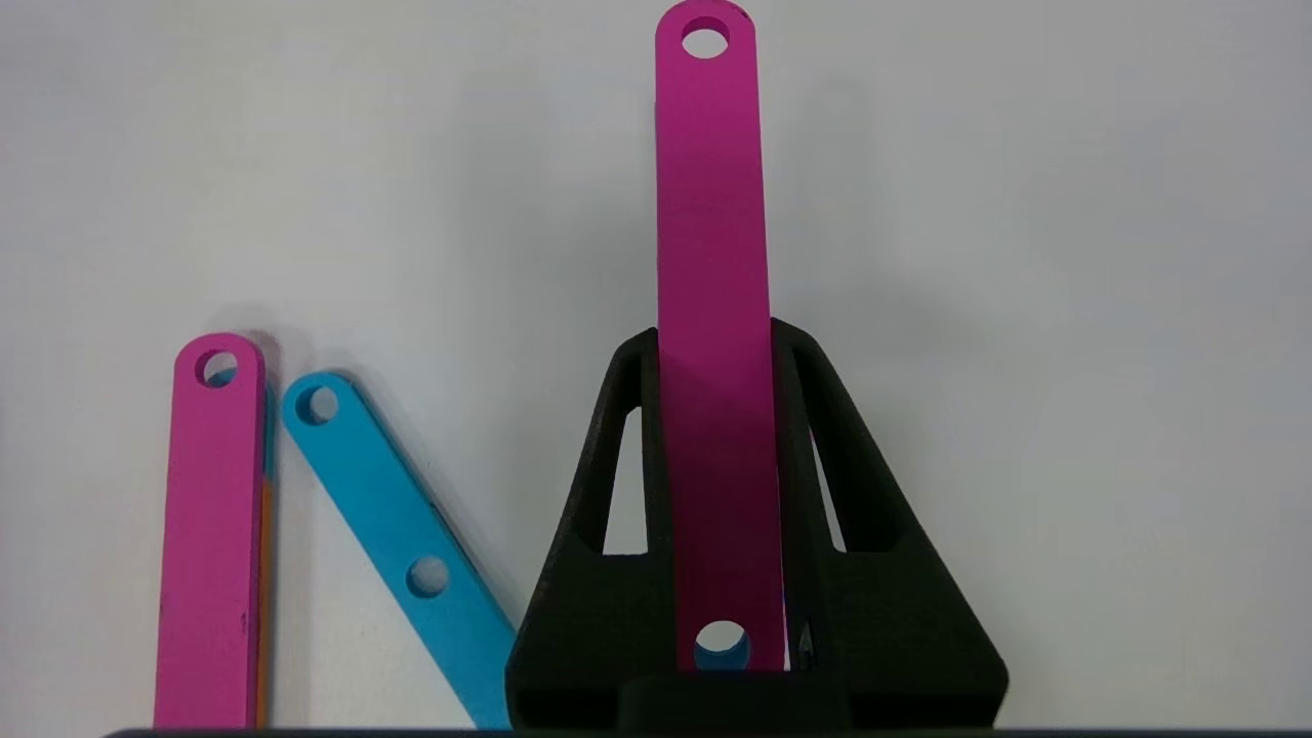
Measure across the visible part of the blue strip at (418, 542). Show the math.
Physical size ≈ 1.9 cm
Opposite edges: (377, 569), (446, 525)
Size in the image = sqrt((446 - 377)^2 + (569 - 525)^2) = 82 px
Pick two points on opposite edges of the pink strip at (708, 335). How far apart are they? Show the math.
Physical size ≈ 2.1 cm
Opposite edges: (660, 338), (770, 333)
Size in the image = sqrt((770 - 660)^2 + (338 - 333)^2) = 110 px
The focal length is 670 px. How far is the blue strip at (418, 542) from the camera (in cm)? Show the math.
Distance = focal length * physical size / size in the image = 670 * 1.9 / 82 = 15.5 cm
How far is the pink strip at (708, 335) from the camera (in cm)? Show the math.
Distance = focal length * physical size / size in the image = 670 * 2.1 / 110 = 12.8 cm
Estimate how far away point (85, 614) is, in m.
0.158
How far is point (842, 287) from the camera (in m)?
0.189
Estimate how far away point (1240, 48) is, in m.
0.216
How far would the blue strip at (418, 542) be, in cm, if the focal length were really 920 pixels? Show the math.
Distance = focal length * physical size / size in the image = 920 * 1.9 / 82 = 21.3 cm
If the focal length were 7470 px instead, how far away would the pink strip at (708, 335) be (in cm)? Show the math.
Distance = focal length * physical size / size in the image = 7470 * 2.1 / 110 = 142.6 cm
